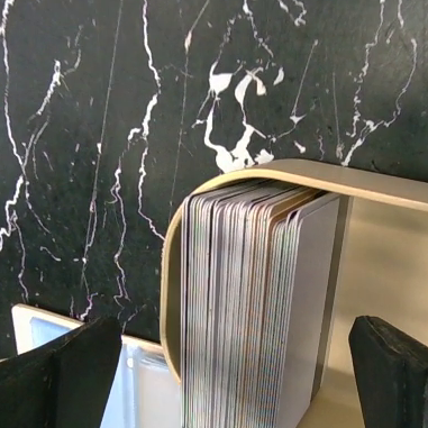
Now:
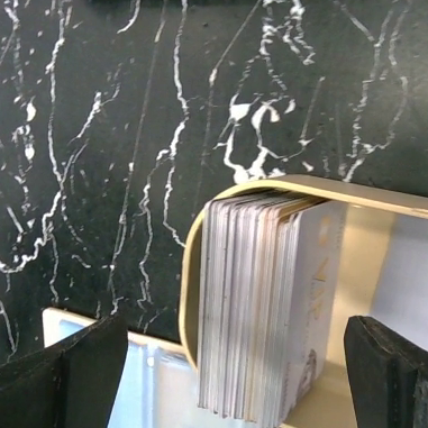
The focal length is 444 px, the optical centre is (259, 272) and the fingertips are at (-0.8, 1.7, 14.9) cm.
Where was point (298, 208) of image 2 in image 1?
[293, 204]
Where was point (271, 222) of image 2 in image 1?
[263, 223]
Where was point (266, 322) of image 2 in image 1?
[259, 337]
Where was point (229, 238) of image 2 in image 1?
[213, 240]
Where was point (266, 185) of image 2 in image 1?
[255, 176]
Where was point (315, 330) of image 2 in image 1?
[314, 340]
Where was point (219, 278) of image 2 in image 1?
[203, 284]
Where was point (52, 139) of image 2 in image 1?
[9, 117]
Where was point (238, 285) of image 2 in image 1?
[225, 294]
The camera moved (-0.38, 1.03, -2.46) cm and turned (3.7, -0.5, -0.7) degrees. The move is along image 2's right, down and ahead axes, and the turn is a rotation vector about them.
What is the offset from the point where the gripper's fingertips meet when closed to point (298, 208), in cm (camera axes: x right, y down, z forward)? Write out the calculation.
Same point in image 1: (293, 204)
Lens distortion: small
Corrected for the turn = (293, 204) rotated by (-3.7, 0.5, 0.7) degrees = (297, 233)
Parallax in y = 233 - 208 = 25 px
Pixels from centre = 233 - 272 = -39 px
Depth = (focal length × move down - pixels from centre × move ahead) / parallax = (444 × 1.03 - (-39) × (-2.46)) / 25 = (457.32 - 95.94) / 25 = 361.38 / 25 = 14.5 cm
Right of the camera = (x - centre x) × depth / focal length = (298 - 259) × 14.5 / 444 = 1.3 cm
Down from the camera = (y - centre y) × depth / focal length = (208 - 272) × 14.5 / 444 = -2.1 cm
Offset = (right, down, depth) - fingertips = (1.3, -2.1, 14.5) - (-0.8, 1.7, 14.9) = (2.1, -3.8, -0.4) cm
Between the fingers? no
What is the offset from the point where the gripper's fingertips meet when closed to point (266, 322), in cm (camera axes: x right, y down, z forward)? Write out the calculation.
Same point in image 1: (259, 337)
Lens distortion: small
Corrected for the turn = (259, 337) rotated by (-3.7, 0.5, 0.7) degrees = (262, 367)
Parallax in y = 367 - 322 = 45 px
Pixels from centre = 367 - 272 = 95 px
Depth = (focal length × move down - pixels from centre × move ahead) / parallax = (444 × 1.03 - 95 × (-2.46)) / 45 = (457.32 - (-233.7)) / 45 = 691.02 / 45 = 15.4 cm
Right of the camera = (x - centre x) × depth / focal length = (266 - 259) × 15.4 / 444 = 0.2 cm
Down from the camera = (y - centre y) × depth / focal length = (322 - 272) × 15.4 / 444 = 1.7 cm
Offset = (right, down, depth) - fingertips = (0.2, 1.7, 15.4) - (-0.8, 1.7, 14.9) = (1.0, 0.0, 0.5) cm
Between the fingers? yes
